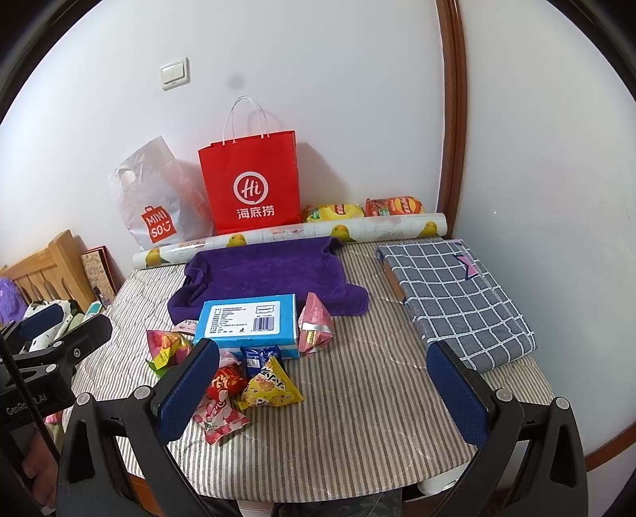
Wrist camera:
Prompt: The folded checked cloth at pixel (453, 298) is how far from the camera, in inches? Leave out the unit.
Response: 16.1

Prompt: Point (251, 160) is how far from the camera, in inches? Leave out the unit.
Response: 19.9

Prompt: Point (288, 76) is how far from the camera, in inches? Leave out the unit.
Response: 19.1

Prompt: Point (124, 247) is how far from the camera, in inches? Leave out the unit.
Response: 27.5

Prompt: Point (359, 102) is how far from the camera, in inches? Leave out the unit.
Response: 21.6

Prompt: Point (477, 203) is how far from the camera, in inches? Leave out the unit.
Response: 23.8

